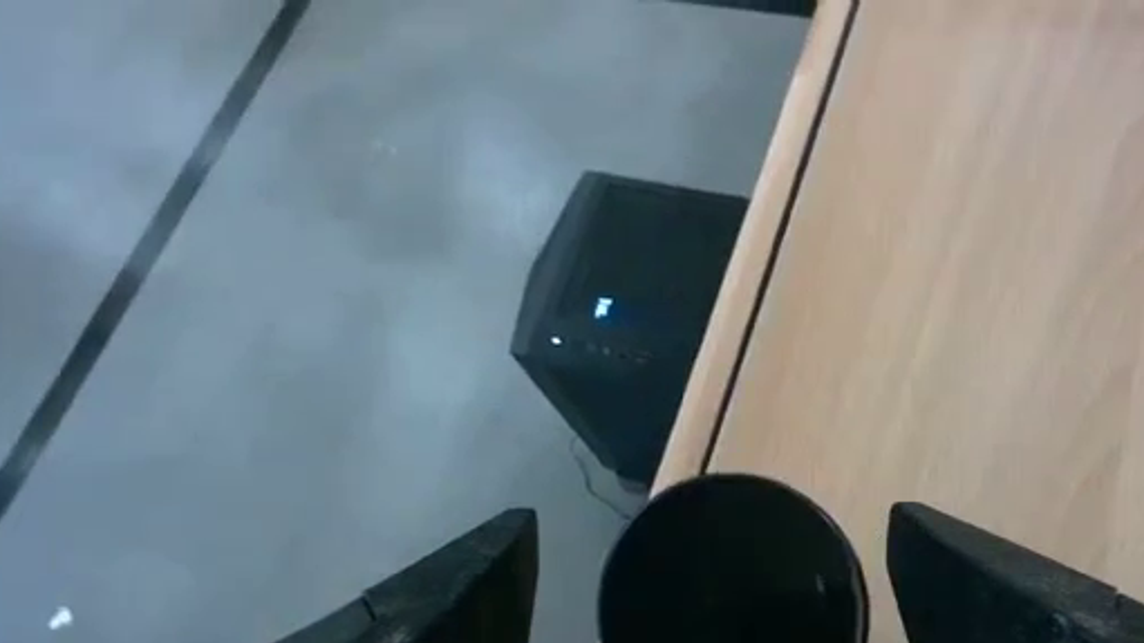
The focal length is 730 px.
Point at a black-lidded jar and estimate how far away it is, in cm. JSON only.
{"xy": [730, 610], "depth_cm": 11.5}
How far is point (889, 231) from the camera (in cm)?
25.7
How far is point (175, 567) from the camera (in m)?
1.335
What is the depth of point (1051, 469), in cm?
22.0
